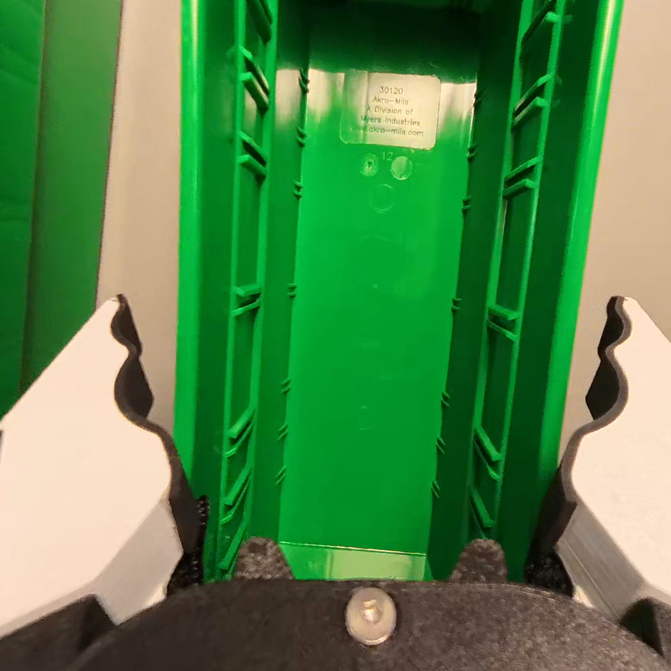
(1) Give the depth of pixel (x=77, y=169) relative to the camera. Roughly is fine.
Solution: The depth is 19cm.
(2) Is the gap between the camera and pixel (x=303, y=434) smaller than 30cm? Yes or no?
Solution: yes
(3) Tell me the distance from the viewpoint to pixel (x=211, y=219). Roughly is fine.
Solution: The depth is 11cm.
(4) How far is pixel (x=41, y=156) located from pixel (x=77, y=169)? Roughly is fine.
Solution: It's about 2cm.
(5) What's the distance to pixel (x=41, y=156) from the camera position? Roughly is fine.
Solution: Pixel (x=41, y=156) sits about 17cm away.
